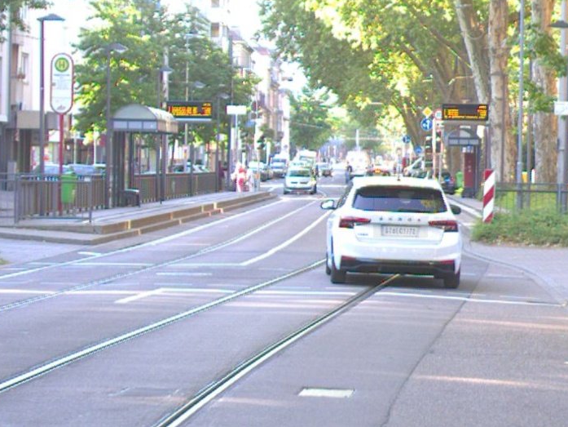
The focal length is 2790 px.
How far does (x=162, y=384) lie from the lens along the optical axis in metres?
19.4

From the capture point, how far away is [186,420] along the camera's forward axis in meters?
16.8

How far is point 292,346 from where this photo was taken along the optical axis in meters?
23.5

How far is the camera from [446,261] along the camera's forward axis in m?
35.9

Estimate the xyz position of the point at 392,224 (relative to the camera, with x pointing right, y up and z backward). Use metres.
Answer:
(1.40, -0.14, -35.97)

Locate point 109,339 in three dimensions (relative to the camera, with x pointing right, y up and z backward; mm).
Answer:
(-1475, -1058, -23786)

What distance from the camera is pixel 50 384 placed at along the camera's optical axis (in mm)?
19217

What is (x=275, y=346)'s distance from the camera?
76.4 feet

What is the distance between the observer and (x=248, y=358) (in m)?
22.1

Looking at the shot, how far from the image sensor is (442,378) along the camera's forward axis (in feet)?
68.2

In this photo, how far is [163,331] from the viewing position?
83.4 feet
